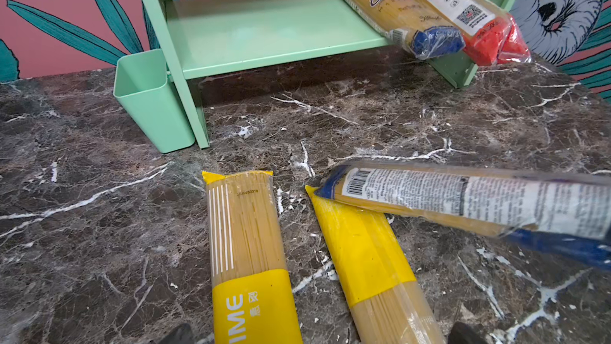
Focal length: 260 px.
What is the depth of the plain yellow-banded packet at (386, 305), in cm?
25.6
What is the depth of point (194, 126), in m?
0.36
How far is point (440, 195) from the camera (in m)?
0.23
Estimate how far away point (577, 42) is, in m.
0.61
